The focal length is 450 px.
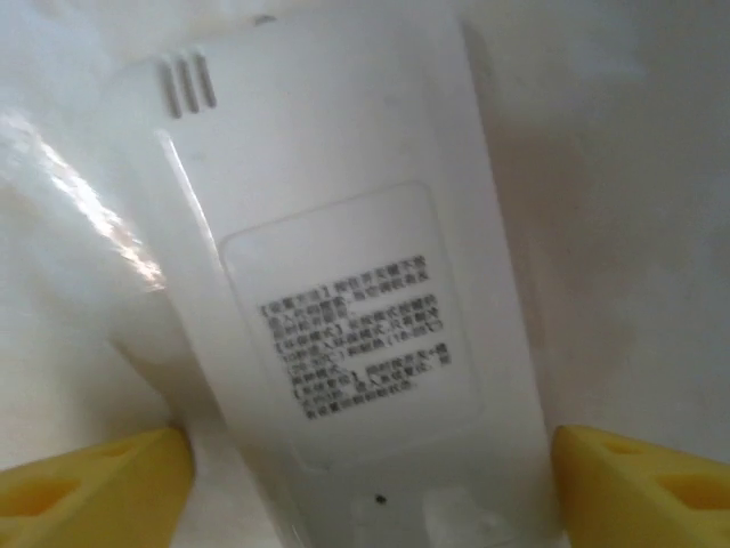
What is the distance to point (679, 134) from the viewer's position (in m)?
0.084

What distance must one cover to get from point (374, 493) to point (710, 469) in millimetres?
54

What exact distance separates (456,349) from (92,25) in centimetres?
7.9

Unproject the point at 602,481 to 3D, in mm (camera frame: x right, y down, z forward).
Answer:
(40, 34, 74)

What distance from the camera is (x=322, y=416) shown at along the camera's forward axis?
7.3 centimetres

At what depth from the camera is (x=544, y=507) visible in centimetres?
8.2

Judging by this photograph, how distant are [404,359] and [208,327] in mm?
31

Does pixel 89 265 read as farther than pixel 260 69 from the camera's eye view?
Yes

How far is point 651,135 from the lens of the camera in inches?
3.30

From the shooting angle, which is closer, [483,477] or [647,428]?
[483,477]

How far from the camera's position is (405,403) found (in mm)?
73

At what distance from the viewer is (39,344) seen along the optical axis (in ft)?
0.275

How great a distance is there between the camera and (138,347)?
8.6 centimetres

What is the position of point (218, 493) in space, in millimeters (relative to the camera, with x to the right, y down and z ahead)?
(-31, 46, 95)

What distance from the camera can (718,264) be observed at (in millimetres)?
91

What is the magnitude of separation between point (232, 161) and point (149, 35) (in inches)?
1.21

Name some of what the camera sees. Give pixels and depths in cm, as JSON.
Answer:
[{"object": "illegibly printed label", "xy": [355, 344], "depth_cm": 7.0}, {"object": "remote", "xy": [343, 228], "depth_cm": 6.6}]
